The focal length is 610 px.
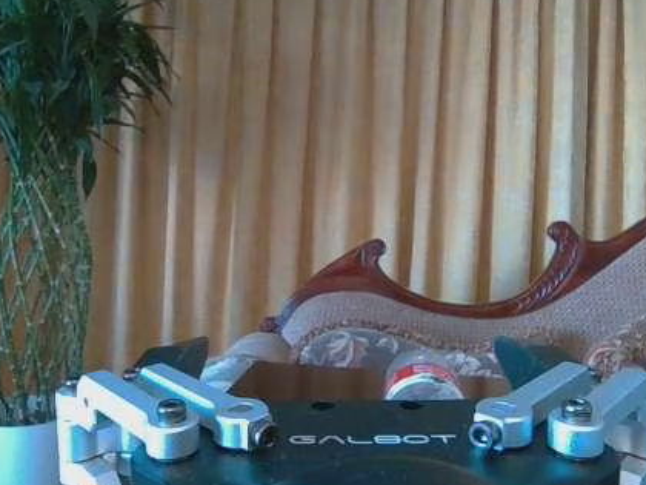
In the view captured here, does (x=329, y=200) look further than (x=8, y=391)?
Yes

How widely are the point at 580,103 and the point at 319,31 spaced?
1056 mm

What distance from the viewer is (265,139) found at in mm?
2437

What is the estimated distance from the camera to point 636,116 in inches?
90.05

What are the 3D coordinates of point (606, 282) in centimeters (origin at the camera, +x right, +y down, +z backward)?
(83.5, 11.6, -178.6)

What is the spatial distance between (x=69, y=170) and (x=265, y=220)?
32.31 inches

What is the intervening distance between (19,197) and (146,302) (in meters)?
0.83

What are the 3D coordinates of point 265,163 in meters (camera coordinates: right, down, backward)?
(-0.233, -0.320, -2.443)

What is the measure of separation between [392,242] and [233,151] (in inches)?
29.24

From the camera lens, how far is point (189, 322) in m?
2.50

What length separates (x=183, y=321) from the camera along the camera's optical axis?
248.6cm

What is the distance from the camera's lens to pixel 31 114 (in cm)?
176.3

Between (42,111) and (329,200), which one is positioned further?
(329,200)

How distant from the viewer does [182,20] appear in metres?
2.44

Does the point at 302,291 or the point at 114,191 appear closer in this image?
the point at 302,291

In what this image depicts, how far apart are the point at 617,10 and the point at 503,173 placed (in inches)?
30.29

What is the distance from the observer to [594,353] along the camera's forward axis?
1.59 m

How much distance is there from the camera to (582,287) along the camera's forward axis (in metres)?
1.81

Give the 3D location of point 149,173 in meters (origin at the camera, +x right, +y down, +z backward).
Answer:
(-0.717, -0.289, -2.496)

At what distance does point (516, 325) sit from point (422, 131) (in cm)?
90.7

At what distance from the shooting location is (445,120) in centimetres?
235.8
